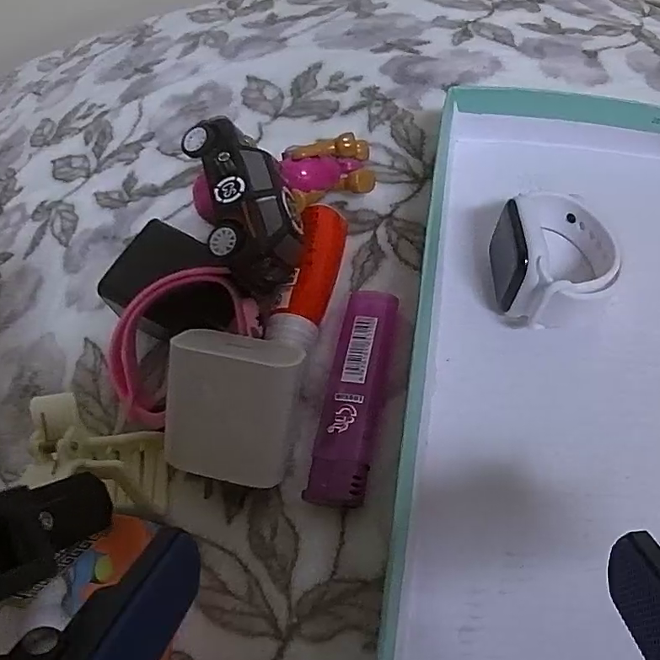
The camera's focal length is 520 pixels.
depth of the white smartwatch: 16.3 centimetres.
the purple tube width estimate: 2.0 centimetres.
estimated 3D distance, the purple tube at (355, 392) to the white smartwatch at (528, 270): 7.1 centimetres.
